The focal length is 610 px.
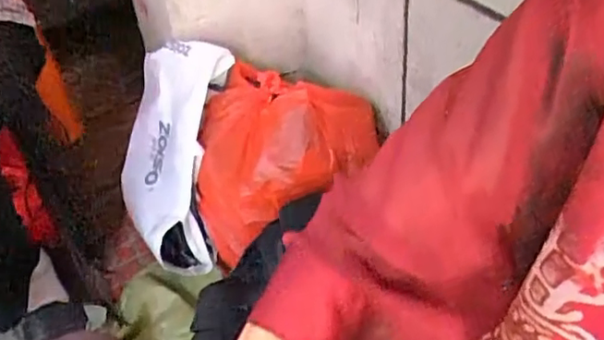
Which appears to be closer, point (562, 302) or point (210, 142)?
point (562, 302)

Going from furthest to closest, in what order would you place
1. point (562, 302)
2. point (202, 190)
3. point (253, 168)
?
point (202, 190), point (253, 168), point (562, 302)

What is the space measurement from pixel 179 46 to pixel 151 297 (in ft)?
1.239

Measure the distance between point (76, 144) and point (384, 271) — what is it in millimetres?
843

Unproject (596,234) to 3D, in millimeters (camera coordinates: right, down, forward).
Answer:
(120, 26, 249)

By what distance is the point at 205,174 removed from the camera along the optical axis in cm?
91.1

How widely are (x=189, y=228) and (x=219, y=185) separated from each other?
92 mm

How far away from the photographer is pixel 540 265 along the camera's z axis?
10.69 inches

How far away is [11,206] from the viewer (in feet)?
2.909

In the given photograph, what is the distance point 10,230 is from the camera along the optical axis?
899mm

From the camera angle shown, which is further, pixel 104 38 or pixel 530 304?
pixel 104 38

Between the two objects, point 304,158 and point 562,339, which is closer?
point 562,339

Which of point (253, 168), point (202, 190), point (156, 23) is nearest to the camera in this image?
point (253, 168)

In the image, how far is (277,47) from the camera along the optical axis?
1.131m

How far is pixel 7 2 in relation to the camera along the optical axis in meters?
0.886

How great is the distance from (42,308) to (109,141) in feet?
1.074

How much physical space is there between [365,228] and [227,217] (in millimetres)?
562

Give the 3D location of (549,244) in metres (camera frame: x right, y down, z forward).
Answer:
(0.108, 0.033, 0.267)

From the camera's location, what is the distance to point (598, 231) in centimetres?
24.8

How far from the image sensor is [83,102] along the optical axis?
1.083 meters

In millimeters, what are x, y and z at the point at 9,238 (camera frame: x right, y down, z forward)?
(-431, 102, 900)

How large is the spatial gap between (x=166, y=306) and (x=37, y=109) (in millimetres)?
383

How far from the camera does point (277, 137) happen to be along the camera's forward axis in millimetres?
833
